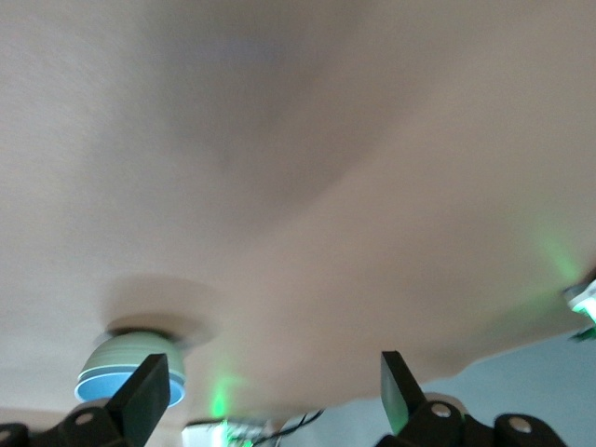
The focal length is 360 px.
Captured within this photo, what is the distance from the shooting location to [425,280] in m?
0.408

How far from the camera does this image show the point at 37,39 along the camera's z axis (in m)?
0.180

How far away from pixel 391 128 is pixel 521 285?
31.9 cm

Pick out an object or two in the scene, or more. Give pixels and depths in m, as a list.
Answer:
- green bowl (119, 356): 0.439 m

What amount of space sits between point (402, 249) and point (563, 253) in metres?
0.180

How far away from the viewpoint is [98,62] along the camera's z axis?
0.627 feet

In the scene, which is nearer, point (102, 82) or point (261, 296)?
point (102, 82)

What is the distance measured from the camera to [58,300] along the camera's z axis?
401 millimetres

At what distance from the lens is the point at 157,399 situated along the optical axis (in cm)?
13.8

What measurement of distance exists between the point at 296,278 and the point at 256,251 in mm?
67

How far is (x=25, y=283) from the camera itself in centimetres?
36.4

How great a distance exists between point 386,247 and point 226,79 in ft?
0.716

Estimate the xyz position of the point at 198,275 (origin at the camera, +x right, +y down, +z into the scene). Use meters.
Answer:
(-0.105, 0.052, 0.374)

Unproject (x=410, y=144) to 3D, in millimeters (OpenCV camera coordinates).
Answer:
(76, -55, 249)

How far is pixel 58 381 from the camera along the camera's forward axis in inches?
24.76

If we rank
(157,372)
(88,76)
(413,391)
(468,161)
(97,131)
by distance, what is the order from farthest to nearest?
(468,161), (97,131), (88,76), (157,372), (413,391)

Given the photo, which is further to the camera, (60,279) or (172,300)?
(172,300)

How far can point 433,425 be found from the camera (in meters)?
0.097
